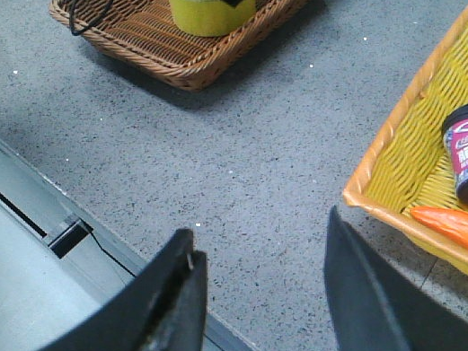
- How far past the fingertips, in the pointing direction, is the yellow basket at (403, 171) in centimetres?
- 23.7 centimetres more.
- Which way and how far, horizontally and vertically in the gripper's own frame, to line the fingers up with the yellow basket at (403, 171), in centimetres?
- It's 11.9 centimetres right and 8.5 centimetres down in the gripper's frame.
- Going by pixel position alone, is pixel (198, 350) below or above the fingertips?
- Pixel (198, 350) appears below the fingertips in the frame.
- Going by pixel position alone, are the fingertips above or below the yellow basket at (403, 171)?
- The fingertips appear below the yellow basket at (403, 171) in the image.
